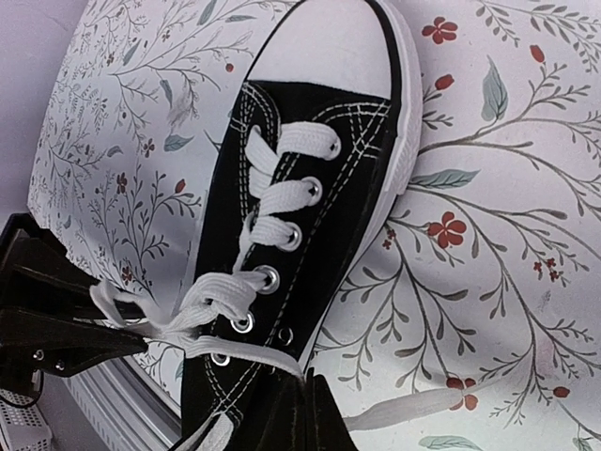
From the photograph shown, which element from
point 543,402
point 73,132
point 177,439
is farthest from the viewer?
point 73,132

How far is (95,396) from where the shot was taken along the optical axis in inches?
10.69

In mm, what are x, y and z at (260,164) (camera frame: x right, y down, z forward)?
(-15, -21, 115)

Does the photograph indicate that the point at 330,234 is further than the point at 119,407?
No

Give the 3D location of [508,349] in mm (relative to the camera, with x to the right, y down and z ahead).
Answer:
(87, 53, 108)

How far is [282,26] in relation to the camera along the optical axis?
123 millimetres

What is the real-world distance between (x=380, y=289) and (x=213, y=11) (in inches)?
8.83

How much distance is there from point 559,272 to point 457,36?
115mm

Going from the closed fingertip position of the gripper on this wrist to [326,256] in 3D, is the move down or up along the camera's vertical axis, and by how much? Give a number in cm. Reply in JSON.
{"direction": "up", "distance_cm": 4.1}

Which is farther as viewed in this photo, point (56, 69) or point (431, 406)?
point (56, 69)

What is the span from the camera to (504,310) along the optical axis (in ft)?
0.36

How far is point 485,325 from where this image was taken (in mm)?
114

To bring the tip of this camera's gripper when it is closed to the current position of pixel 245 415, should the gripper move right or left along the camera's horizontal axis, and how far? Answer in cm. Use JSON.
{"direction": "left", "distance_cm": 2.3}

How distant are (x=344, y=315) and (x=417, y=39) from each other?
13.7 cm

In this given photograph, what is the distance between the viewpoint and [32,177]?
1.331 feet

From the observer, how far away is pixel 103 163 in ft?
0.86

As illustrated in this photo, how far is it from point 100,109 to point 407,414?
1.207ft

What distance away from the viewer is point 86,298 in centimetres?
16.2

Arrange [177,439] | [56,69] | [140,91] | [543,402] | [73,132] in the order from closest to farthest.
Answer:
[543,402] < [177,439] < [140,91] < [73,132] < [56,69]

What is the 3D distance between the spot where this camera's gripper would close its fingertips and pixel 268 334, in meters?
0.02

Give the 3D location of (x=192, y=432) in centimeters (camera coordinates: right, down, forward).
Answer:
(-5.7, 10.9, 13.7)

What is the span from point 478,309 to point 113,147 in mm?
301

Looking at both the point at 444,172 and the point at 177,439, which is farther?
the point at 177,439

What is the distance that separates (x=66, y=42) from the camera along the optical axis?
0.42 meters

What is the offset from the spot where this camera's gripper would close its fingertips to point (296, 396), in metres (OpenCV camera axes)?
(-0.003, -0.005, -0.015)

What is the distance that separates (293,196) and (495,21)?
129 mm

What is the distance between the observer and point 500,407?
4.20 inches
